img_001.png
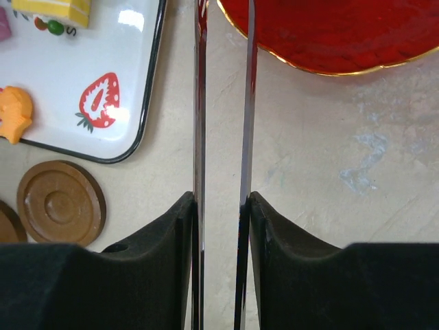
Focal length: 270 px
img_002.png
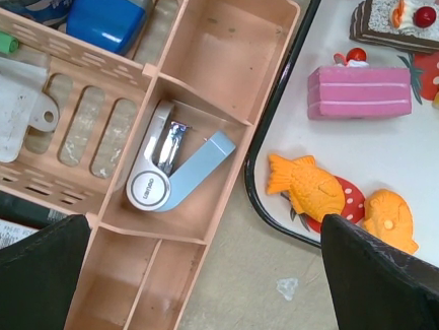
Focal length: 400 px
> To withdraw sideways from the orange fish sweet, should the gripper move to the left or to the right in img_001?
right
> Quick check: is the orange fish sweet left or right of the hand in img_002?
right
